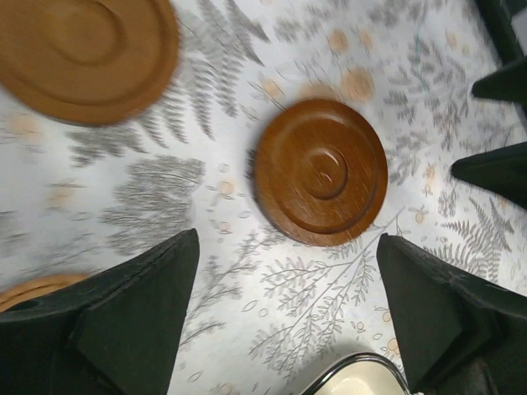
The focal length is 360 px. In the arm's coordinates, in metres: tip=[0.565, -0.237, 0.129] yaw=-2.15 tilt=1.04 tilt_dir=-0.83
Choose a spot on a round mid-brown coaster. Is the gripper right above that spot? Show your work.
Round mid-brown coaster: pixel (320, 160)
Going straight down, the gripper lands at: (229, 241)
Offset right in the picture: about 0.065 m
Offset up in the picture: about 0.060 m
Picture right, in the arm's axes = (cos(yaw), sin(yaw)) = (cos(-2.15), sin(-2.15)) = (-0.547, -0.837)
Picture up, in the arm's axes = (-sin(yaw), cos(yaw)) = (0.837, -0.547)
Move = offset right * picture right + offset up * picture up = 0.065 * (-0.547, -0.837) + 0.060 * (0.837, -0.547) = (0.015, -0.087) m
New position = tip + move = (0.565, -0.237) + (0.015, -0.087) = (0.580, -0.324) m
Distance to move = sqrt(0.015^2 + (-0.087)^2) = 0.088 m
Lined up (within 0.02 m)? 0.088 >= 0.02, so no
